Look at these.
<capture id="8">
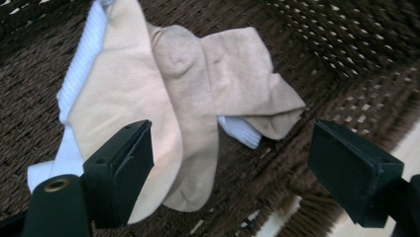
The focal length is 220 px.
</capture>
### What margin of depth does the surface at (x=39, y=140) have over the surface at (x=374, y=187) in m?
0.118

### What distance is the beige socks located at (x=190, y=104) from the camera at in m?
0.194

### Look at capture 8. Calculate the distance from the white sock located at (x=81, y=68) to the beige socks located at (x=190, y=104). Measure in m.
0.093

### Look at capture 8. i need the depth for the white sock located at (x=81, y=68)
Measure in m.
0.172

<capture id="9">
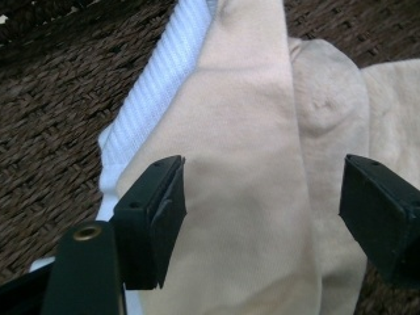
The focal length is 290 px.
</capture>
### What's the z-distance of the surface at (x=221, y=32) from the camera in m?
0.119

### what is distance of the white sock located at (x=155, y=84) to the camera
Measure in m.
0.128

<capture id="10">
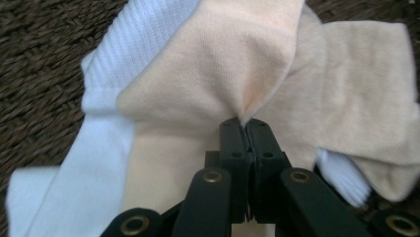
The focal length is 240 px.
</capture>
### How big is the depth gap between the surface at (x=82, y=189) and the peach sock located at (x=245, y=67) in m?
0.022

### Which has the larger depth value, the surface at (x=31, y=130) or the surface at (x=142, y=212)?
surface at (x=31, y=130)

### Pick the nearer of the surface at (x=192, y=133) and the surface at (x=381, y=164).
surface at (x=192, y=133)

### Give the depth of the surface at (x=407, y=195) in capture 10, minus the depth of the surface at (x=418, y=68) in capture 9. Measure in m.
0.026

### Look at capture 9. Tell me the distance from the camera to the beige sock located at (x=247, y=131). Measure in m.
0.117

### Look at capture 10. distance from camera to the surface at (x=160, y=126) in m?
0.100

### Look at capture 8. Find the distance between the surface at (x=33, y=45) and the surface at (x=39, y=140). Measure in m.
0.086

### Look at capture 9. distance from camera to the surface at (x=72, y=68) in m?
0.155

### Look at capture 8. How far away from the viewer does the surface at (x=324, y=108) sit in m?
0.214

